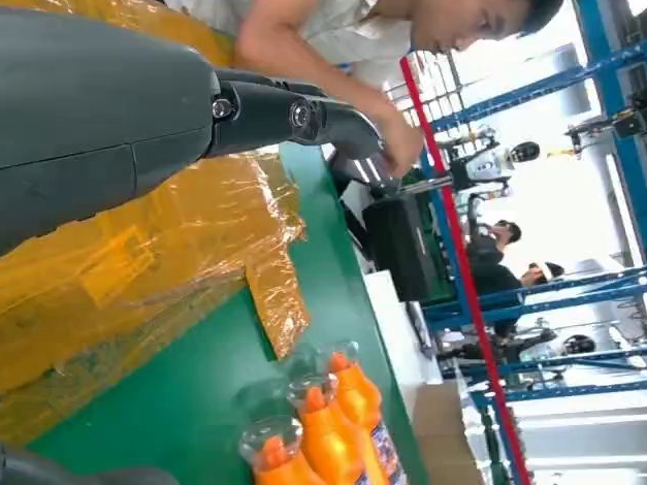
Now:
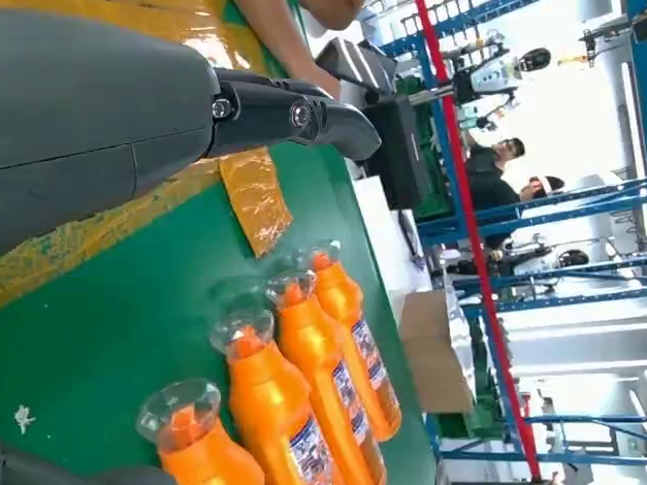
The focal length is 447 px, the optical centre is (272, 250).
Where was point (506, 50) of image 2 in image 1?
[497, 143]
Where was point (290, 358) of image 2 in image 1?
[315, 468]
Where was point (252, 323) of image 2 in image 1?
[281, 433]
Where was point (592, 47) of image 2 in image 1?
[578, 142]
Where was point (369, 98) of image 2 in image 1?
[375, 194]
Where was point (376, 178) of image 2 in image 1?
[385, 272]
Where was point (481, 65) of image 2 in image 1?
[475, 156]
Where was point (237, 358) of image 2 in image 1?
[266, 470]
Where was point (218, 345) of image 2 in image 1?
[246, 455]
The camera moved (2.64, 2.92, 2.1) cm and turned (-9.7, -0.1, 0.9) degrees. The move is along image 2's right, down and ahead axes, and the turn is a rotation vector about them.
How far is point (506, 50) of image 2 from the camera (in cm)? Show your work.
In image 1: (497, 143)
Lens distortion: small
Corrected for the turn = (497, 143) rotated by (9.7, 0.1, -0.9) degrees = (509, 55)
Shift in y = 55 − 50 = 5 px, too small to triangulate
Estimated depth ≈ 226.9 cm
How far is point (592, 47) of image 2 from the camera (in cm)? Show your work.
In image 1: (578, 142)
Lens distortion: small
Corrected for the turn = (578, 142) rotated by (9.7, 0.1, -0.9) degrees = (595, 52)
Shift in y = 52 − 47 = 5 px, too small to triangulate
Estimated depth ≈ 222.1 cm
